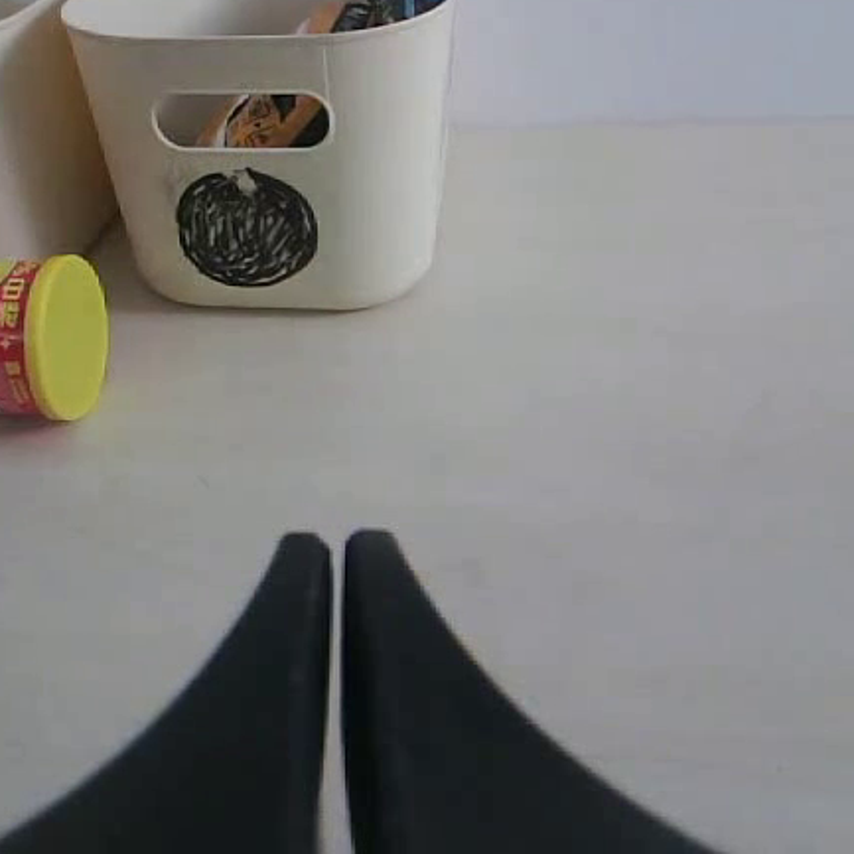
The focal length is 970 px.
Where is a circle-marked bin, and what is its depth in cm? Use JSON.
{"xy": [354, 198], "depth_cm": 44.2}
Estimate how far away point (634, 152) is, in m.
0.615
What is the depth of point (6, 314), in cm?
38.7
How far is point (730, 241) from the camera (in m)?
0.520
